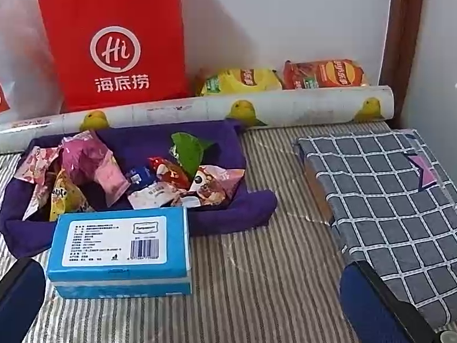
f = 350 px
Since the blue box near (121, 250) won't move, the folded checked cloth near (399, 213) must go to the left in the image to meet it.
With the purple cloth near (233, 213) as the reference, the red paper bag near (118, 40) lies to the left in the picture.
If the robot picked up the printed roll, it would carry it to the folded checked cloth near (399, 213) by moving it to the right in the frame.
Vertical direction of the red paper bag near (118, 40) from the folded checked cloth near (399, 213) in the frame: up
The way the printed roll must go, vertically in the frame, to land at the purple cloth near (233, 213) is down.
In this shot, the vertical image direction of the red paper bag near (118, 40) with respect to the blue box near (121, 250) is up.
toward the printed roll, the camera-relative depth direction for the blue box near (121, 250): farther
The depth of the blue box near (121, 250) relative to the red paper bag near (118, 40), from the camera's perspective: closer.
